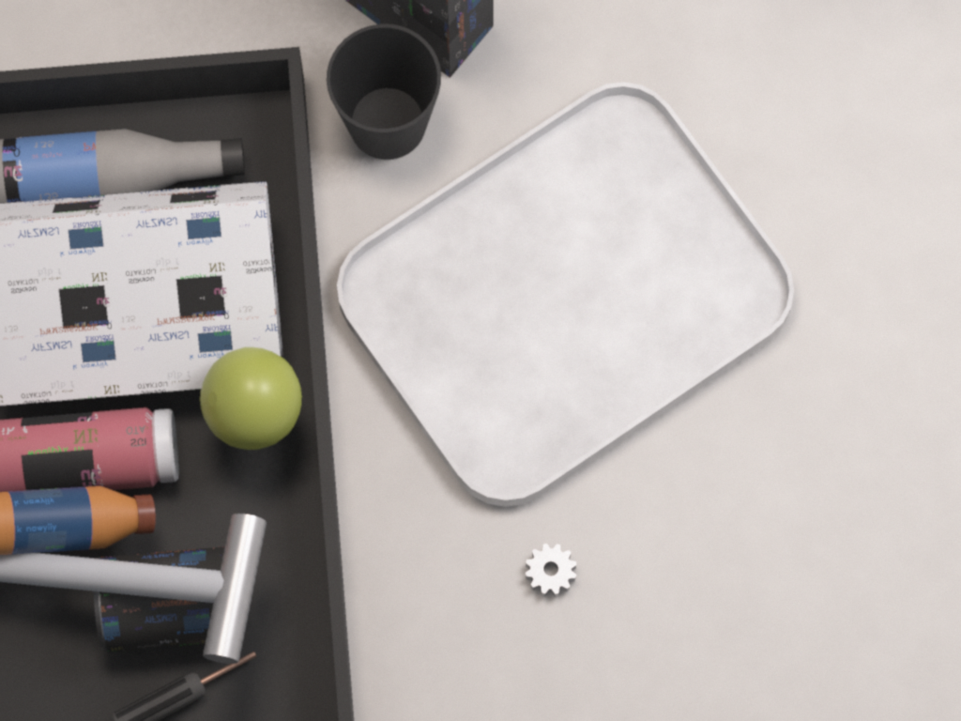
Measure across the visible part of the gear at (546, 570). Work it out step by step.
Physical span ~ 3.4 cm
Edges: (529, 570), (572, 570)
Apparent span = 572 - 529 = 43 px
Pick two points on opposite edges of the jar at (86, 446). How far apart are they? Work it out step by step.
Physical span ~ 5.8 cm
Edges: (84, 413), (90, 487)
Apparent span = sqrt((90 - 84)**2 + (487 - 413)**2) = 74 px
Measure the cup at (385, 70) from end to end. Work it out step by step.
Physical span ~ 10.6 cm
Edges: (359, 147), (401, 27)
Apparent span = sqrt((401 - 359)**2 + (147 - 27)**2) = 127 px
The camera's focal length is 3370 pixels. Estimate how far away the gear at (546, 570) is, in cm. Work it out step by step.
Distance from the camera = focal length * physical span / apparent span = 3370 * 3.4 / 43 = 266.5 cm
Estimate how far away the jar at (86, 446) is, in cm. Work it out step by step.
Distance from the camera = focal length * physical span / apparent span = 3370 * 5.8 / 74 = 264.1 cm
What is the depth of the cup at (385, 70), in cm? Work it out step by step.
Distance from the camera = focal length * physical span / apparent span = 3370 * 10.6 / 127 = 281.3 cm
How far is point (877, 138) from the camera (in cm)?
276.5
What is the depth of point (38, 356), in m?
2.637
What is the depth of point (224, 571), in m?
2.535
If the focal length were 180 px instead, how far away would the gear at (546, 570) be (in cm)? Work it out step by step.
Distance from the camera = focal length * physical span / apparent span = 180 * 3.4 / 43 = 14.2 cm
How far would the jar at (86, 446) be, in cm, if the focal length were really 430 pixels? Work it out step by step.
Distance from the camera = focal length * physical span / apparent span = 430 * 5.8 / 74 = 33.7 cm
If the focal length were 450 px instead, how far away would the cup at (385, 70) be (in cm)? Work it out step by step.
Distance from the camera = focal length * physical span / apparent span = 450 * 10.6 / 127 = 37.6 cm
